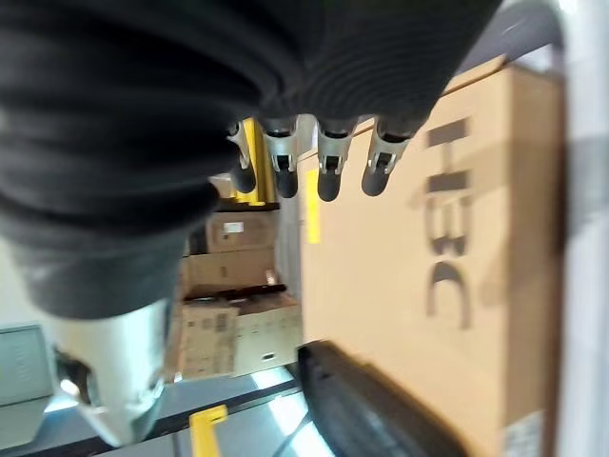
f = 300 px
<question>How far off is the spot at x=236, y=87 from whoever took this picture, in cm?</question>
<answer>6.1</answer>
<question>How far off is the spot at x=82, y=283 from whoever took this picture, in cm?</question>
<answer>6.3</answer>
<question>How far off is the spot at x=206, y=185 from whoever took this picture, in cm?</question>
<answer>7.4</answer>
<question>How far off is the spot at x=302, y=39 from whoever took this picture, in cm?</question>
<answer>6.0</answer>
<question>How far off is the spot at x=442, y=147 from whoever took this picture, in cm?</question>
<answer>25.0</answer>
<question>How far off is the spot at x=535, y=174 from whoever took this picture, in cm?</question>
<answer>21.1</answer>
